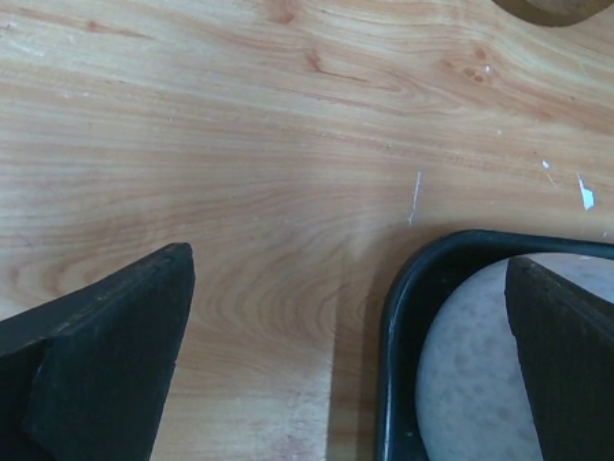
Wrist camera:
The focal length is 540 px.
- Would the spot at pixel column 189, row 213 be more than 36 centimeters from the camera in this shot? Reply YES or NO.
= NO.
- Which lies at a shorter distance from the camera: the spot at pixel column 265, row 272 or the spot at pixel column 596, row 336?
= spot at pixel column 596, row 336
- What's the length of the vector from the spot at pixel column 189, row 213 to the spot at pixel column 265, row 272, in cm? Round it. Number only.
= 3
- Please report the distance between the lens and the spot at pixel column 55, row 375. [cm] Round it. Number only.
= 9
- Do you think the spot at pixel column 581, row 397 or the spot at pixel column 82, row 188 is closer to the camera?
= spot at pixel column 581, row 397
- If I'm looking through this camera, how far away is the spot at pixel column 230, row 233, in cm? Round it. Number only.
= 19
- Give the 3D distance separating the spot at pixel column 581, row 397 and the spot at pixel column 230, row 233. [cm] Round it. Number only.
= 12
